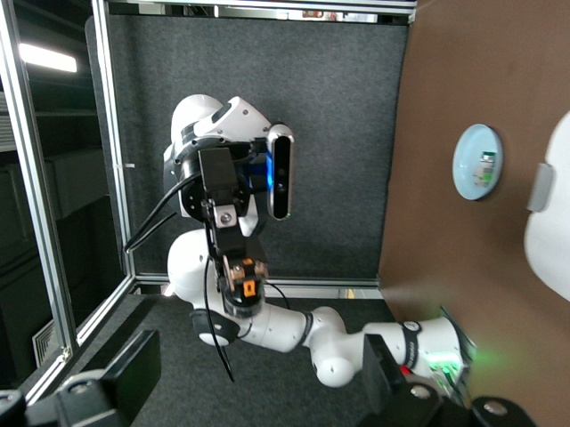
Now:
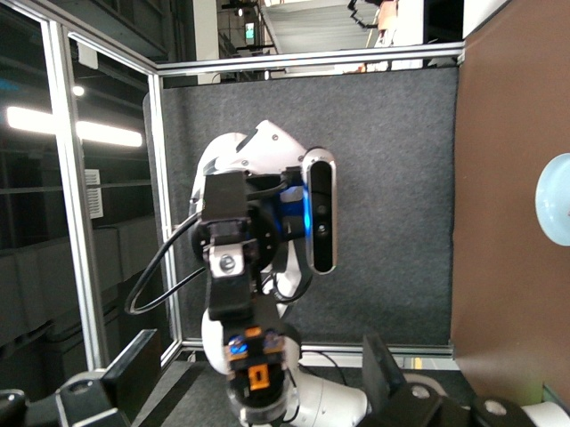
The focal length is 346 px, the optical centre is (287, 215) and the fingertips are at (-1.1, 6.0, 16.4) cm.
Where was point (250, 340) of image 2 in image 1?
[246, 266]
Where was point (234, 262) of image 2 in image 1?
[231, 217]
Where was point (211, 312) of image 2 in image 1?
[219, 251]
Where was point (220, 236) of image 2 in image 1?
[219, 199]
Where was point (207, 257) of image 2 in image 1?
[210, 213]
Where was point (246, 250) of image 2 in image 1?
[236, 208]
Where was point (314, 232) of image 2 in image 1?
[275, 189]
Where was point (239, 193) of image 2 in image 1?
[229, 167]
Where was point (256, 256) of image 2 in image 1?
[240, 211]
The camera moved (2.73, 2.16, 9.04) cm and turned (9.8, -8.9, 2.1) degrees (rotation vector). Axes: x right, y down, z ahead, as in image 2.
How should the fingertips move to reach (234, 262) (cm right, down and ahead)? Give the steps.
Same point in image 1: (231, 217)
Lens distortion: small
Without the rotation = (231, 217) rotated by (-9.8, 8.9, -2.1) degrees = (286, 278)
Disparity in x = 286 - 234 = 52 px
Pixels from centre = 286 - 287 = -1 px
Depth = (focal length * move right - pixels from centre * move ahead) / disparity = (346 * 2.73 - (-1) * 9.04) / 52 = (944.58 - (-9.04)) / 52 = 953.62 / 52 = 18.3 cm
Right of the camera = (x - centre x) * depth / focal length = (234 - 287) * 18.3 / 346 = -2.8 cm
Down from the camera = (y - centre y) * depth / focal length = (262 - 215) * 18.3 / 346 = 2.5 cm
Offset = (right, down, depth) - fingertips = (-2.8, 2.5, 18.3) - (-1.1, 6.0, 16.4) = (-1.7, -3.5, 1.9) cm
If I closed now, would that point be between the fingertips? no
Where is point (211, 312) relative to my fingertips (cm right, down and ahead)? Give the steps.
Same point in image 1: (219, 251)
Lens distortion: small
Without the rotation = (219, 251) rotated by (-9.8, 8.9, -2.1) degrees = (275, 313)
Disparity in x = 275 - 211 = 64 px
Pixels from centre = 275 - 287 = -12 px
Depth = (focal length * move right - pixels from centre * move ahead) / disparity = (346 * 2.73 - (-12) * 9.04) / 64 = (944.58 - (-108.48)) / 64 = 1053.06 / 64 = 16.5 cm
Right of the camera = (x - centre x) * depth / focal length = (211 - 287) * 16.5 / 346 = -3.6 cm
Down from the camera = (y - centre y) * depth / focal length = (312 - 215) * 16.5 / 346 = 4.6 cm
Offset = (right, down, depth) - fingertips = (-3.6, 4.6, 16.5) - (-1.1, 6.0, 16.4) = (-2.5, -1.4, 0.1) cm
If I closed now, would that point be between the fingertips? maybe
